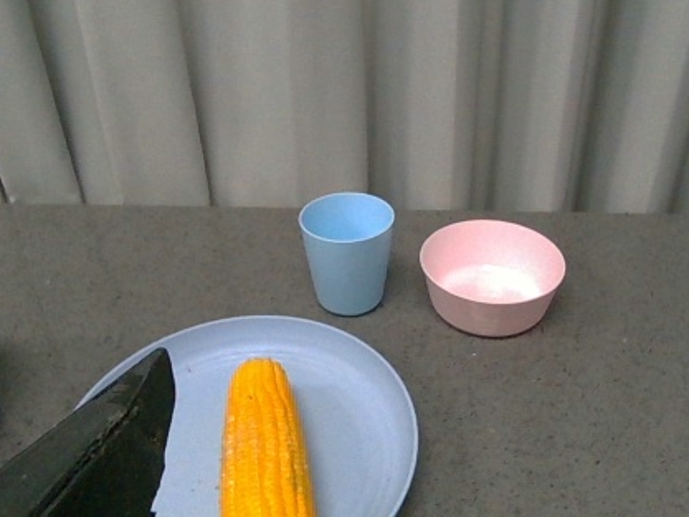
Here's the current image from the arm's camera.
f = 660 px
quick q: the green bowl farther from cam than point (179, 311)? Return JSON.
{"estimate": null}
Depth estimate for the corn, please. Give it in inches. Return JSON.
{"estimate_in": 14.5}
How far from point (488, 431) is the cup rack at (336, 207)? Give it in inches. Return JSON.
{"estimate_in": null}
